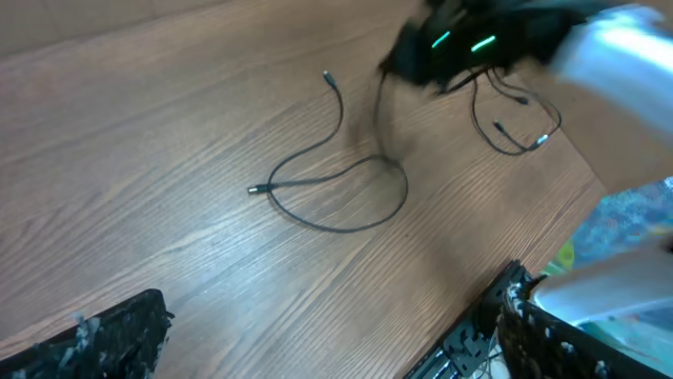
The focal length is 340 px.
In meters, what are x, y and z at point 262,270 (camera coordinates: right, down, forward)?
(-0.115, 0.122, 0.524)

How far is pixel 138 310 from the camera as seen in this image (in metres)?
0.082

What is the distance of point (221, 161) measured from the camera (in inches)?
22.02

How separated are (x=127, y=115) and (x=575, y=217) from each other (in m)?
0.944

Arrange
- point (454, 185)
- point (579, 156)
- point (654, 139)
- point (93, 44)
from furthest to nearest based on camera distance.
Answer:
point (579, 156) > point (654, 139) > point (454, 185) > point (93, 44)

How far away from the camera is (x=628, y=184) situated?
2.727 feet

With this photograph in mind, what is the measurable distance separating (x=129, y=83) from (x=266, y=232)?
1.082ft

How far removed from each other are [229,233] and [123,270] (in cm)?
14.8

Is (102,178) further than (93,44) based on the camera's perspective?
No

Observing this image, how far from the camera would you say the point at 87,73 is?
53.6cm

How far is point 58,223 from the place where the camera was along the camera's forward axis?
45.7 centimetres

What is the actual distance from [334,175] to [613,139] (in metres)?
0.699

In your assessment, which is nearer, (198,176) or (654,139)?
(198,176)

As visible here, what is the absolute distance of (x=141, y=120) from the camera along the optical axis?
0.539 metres

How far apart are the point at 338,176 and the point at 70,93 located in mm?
440

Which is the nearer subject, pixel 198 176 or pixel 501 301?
pixel 198 176

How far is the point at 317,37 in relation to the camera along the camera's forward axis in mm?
717

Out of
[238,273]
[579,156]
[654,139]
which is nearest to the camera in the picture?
[238,273]

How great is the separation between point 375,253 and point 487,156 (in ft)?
1.203

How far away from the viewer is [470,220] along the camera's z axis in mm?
687

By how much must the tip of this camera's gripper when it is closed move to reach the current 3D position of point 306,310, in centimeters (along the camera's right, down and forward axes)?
(-4.7, 15.1, 43.0)

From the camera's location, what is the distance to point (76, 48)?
0.543 m

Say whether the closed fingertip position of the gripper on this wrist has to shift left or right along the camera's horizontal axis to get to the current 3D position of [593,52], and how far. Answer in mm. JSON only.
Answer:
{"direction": "right", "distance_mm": 223}

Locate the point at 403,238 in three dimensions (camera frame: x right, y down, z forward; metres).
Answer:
(0.119, 0.088, 0.623)

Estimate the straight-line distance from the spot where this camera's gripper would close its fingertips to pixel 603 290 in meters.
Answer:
0.399

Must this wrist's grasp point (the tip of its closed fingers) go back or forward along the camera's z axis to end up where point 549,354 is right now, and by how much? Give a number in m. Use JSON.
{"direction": "back", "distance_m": 0.021}

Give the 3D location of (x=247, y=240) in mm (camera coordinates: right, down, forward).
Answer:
(-140, 78, 531)
